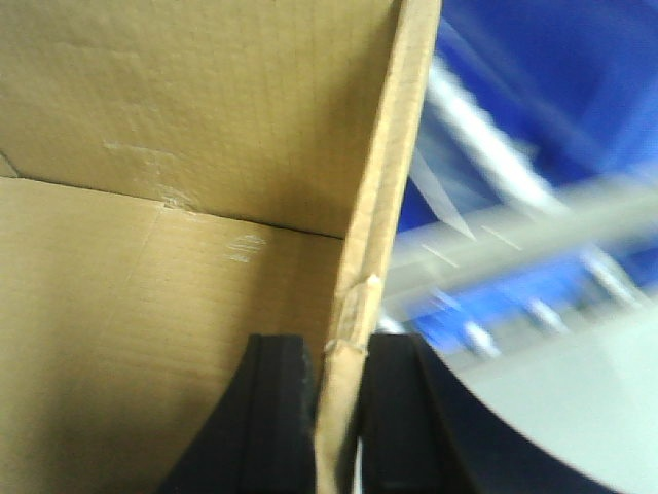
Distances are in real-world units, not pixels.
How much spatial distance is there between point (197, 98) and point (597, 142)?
368 millimetres

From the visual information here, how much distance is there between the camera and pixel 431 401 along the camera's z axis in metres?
0.08

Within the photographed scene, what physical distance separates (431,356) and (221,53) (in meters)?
0.18

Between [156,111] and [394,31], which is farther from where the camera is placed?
[156,111]

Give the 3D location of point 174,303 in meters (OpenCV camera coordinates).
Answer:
(-0.096, 0.046, 0.317)

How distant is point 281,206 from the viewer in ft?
1.07

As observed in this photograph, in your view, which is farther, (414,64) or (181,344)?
(181,344)

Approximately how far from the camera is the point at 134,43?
0.757ft

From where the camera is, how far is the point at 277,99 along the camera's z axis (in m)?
0.24

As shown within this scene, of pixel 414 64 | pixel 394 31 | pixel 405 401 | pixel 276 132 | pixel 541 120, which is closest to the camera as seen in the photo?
pixel 405 401

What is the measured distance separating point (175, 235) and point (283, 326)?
99 mm

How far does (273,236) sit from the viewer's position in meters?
0.34

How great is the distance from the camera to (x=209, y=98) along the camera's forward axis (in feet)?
0.83

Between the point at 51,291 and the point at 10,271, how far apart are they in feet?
0.11

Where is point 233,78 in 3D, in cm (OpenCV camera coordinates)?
(-4.4, -7.1, 23.8)

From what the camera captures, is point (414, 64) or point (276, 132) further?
point (276, 132)

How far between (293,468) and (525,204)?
16.81 inches

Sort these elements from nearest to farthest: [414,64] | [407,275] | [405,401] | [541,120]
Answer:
[405,401]
[414,64]
[407,275]
[541,120]

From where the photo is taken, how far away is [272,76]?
232mm

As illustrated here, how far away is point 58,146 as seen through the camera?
32.1 centimetres

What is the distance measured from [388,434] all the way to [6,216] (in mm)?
351

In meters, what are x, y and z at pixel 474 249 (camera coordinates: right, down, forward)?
(0.118, 0.016, 0.411)

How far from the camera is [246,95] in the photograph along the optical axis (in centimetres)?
24.6
